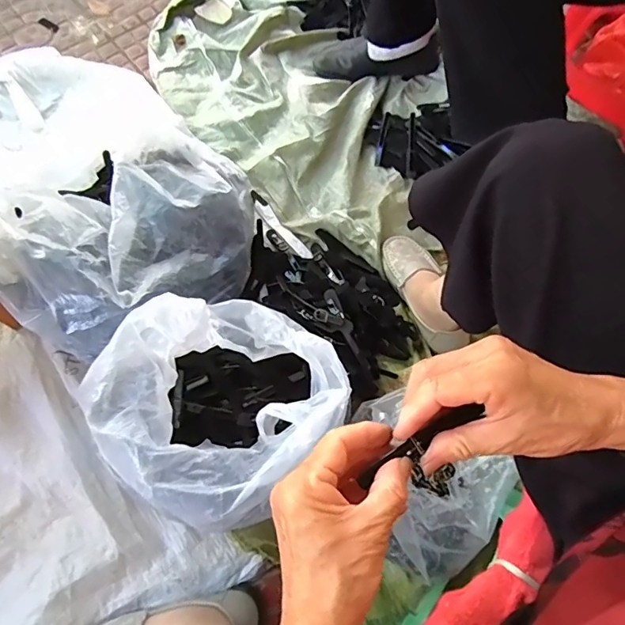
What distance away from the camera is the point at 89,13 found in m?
1.006

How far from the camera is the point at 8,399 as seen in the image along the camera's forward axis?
69.4 centimetres

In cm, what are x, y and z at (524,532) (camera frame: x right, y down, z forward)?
(19.8, 20.5, 43.6)

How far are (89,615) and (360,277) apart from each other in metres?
0.579

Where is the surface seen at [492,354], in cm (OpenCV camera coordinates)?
(9.9, 2.3, 25.6)

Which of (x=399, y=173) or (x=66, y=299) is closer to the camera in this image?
(x=66, y=299)

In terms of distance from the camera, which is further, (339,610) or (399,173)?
(399,173)

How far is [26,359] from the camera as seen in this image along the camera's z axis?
2.366 feet

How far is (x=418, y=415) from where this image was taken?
0.268m

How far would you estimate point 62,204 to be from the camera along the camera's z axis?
0.651 metres

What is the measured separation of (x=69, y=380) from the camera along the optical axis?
2.313 feet

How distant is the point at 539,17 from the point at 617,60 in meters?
0.395

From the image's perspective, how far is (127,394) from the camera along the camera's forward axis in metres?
0.515

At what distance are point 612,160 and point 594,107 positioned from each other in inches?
23.59

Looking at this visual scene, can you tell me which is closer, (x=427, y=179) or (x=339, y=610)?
(x=339, y=610)

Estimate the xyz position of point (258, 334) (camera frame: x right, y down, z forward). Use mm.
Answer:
(-68, 27, 584)

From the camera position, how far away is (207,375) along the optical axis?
0.650 metres

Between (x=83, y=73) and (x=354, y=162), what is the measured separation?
565 mm

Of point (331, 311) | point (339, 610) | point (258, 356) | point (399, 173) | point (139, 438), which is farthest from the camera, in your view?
point (399, 173)

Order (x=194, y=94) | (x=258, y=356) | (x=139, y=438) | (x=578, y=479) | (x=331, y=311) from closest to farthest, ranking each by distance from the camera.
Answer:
(x=578, y=479) → (x=139, y=438) → (x=258, y=356) → (x=331, y=311) → (x=194, y=94)

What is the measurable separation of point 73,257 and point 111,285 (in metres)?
0.056

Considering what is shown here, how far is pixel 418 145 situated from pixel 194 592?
781 mm

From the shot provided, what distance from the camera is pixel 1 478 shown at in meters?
0.659
